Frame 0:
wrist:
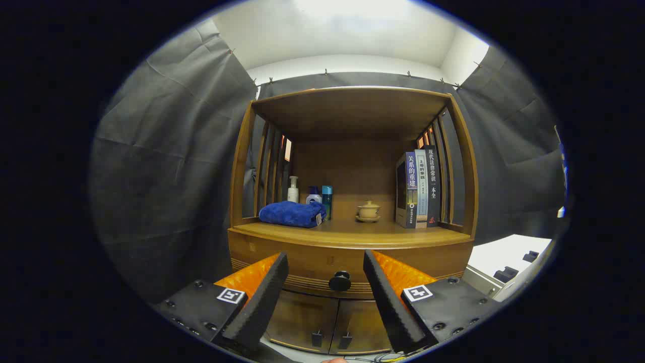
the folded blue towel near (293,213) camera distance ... 17.0 inches
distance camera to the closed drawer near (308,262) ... 11.2 inches
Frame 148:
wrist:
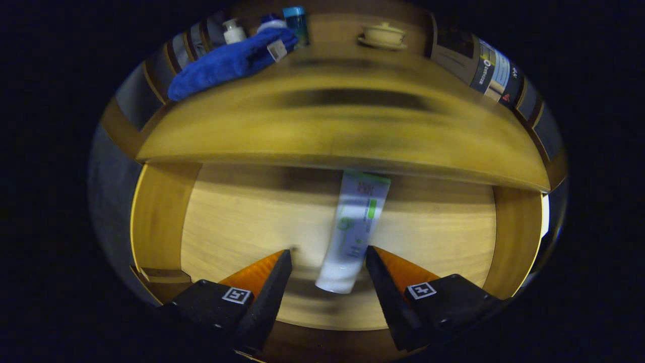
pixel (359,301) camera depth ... 5.8 inches
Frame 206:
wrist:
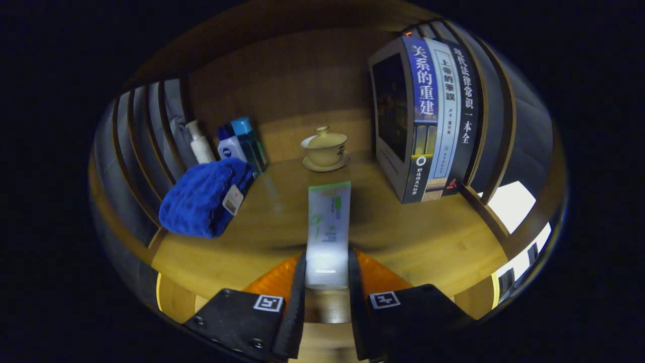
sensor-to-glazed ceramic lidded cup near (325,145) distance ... 11.0 inches
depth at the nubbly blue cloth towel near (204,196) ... 7.8 inches
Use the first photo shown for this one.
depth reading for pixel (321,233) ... 14.4 inches
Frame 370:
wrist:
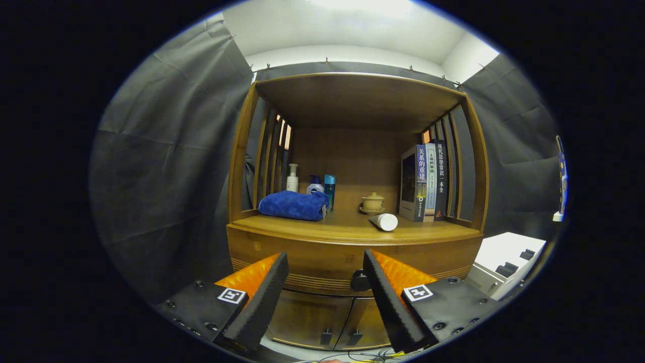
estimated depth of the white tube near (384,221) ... 12.0 inches
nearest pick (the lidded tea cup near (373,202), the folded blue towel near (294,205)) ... the folded blue towel
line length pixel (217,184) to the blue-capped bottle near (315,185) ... 19.5 inches
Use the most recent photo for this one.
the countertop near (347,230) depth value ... 12.8 inches
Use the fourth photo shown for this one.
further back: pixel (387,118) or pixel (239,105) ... pixel (239,105)
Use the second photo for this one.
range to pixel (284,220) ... 7.2 inches
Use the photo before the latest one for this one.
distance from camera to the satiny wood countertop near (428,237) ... 6.5 inches
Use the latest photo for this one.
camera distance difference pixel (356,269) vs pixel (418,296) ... 7.3 inches
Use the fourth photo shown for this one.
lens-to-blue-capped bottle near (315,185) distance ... 23.1 inches
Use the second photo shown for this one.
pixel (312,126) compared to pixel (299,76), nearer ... pixel (312,126)
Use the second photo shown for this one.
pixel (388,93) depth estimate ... 3.9 inches
